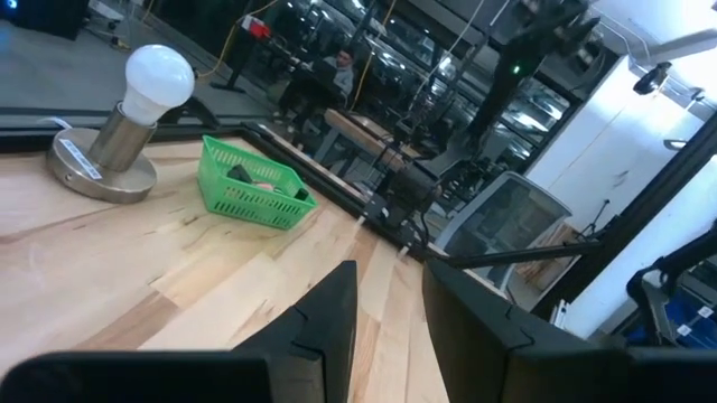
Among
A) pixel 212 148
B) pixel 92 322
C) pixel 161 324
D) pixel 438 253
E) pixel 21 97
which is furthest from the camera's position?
pixel 21 97

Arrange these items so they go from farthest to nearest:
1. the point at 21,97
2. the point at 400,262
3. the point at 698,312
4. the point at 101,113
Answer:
the point at 698,312, the point at 101,113, the point at 21,97, the point at 400,262

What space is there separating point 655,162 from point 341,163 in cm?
375.7

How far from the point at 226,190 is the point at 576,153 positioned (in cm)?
495.7

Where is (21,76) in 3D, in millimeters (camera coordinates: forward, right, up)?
(2191, -2070, 782)

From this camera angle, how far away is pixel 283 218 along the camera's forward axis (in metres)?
0.507

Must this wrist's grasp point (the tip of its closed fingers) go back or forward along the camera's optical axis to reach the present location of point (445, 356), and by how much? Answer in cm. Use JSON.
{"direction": "back", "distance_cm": 2.4}

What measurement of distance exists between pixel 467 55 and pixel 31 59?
13.983ft

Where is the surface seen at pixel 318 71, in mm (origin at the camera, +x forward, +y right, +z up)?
(4495, -526, 1662)

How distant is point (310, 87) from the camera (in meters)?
4.528

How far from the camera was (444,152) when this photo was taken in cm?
84.6

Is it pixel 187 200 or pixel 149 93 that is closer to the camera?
pixel 149 93

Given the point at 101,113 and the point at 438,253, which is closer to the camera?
the point at 438,253

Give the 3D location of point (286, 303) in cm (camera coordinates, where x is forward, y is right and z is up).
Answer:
(38.9, -8.0, -10.7)

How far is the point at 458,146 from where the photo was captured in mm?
917

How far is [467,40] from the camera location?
4.532 m

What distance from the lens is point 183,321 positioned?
0.293 meters

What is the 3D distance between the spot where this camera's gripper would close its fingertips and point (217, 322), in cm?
25.8

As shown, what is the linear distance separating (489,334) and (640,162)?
5330 millimetres

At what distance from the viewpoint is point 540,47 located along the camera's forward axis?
651 millimetres

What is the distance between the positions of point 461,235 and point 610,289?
301.2cm

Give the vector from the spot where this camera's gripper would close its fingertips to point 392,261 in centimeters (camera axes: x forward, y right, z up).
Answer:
(56.2, 4.8, -8.6)

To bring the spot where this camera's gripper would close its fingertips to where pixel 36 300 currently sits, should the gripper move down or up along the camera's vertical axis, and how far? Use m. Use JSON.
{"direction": "down", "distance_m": 0.045}

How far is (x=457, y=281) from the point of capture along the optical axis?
87 millimetres

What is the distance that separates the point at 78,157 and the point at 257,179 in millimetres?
246

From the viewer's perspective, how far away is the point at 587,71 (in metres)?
0.647

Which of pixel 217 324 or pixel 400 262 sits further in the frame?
pixel 400 262
